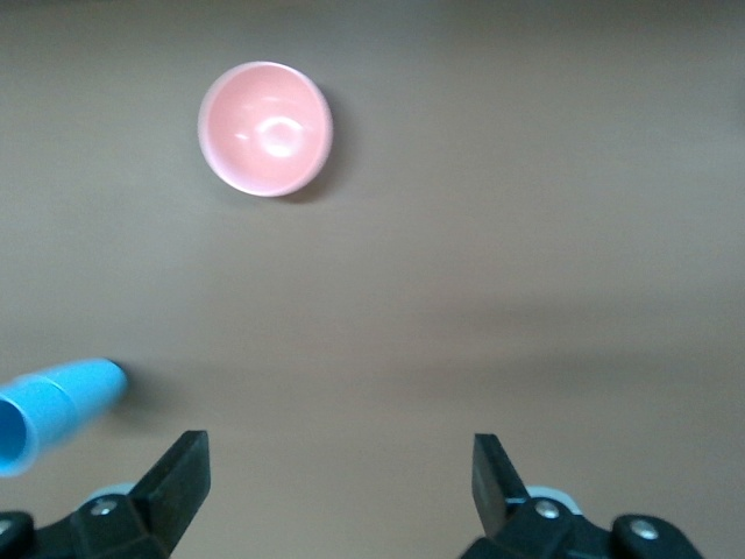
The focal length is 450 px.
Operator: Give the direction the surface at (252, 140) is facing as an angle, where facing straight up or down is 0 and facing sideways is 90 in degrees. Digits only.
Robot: 18
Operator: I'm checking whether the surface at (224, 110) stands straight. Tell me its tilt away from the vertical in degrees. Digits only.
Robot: 35
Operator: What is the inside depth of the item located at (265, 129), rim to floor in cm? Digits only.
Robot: 4
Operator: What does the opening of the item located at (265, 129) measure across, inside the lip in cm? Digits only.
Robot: 13
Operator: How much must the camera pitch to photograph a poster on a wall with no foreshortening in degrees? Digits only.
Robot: 82
